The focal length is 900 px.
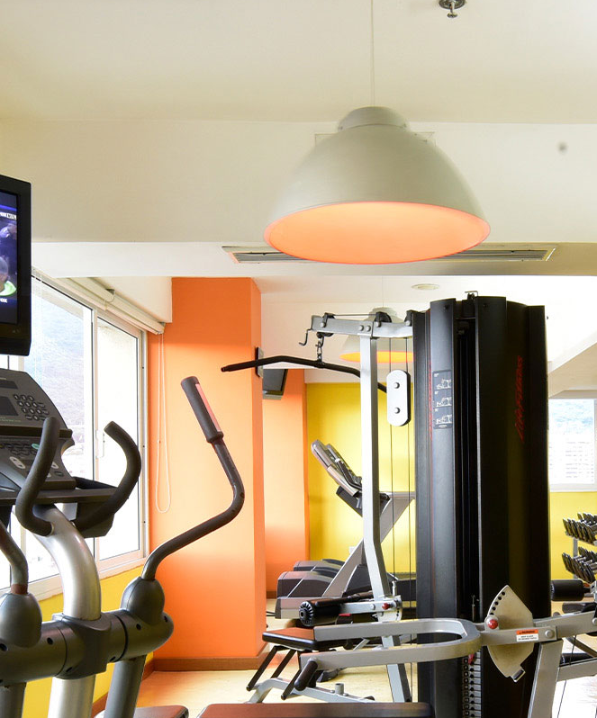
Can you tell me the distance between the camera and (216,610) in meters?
6.29

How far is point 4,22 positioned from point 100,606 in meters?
2.35

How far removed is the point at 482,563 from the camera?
3.91 meters

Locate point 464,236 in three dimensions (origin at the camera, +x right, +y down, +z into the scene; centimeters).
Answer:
(51, -37, 280)

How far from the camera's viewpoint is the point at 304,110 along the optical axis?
13.3 feet

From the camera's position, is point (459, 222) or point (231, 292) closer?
point (459, 222)

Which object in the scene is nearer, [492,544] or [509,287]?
[492,544]

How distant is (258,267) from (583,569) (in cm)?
334

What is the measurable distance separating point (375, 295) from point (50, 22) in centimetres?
495

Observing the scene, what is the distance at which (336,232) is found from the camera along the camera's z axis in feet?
9.60

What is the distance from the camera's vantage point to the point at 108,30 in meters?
3.46

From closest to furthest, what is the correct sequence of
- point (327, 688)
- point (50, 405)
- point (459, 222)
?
1. point (50, 405)
2. point (459, 222)
3. point (327, 688)

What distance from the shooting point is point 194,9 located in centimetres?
329

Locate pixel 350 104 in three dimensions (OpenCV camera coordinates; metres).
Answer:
(0.24, -1.06, 4.01)

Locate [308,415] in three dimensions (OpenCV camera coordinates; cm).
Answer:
(15, 75, 1164)

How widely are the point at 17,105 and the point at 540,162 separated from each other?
7.36 ft

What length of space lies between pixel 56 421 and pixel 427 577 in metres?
2.75

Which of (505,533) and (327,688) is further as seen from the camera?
(327,688)

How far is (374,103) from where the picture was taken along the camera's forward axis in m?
4.00

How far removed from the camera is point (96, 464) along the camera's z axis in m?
5.67

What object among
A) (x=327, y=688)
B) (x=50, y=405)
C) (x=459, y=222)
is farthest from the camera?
(x=327, y=688)

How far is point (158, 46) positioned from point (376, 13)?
835mm

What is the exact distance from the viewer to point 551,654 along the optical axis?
322 cm
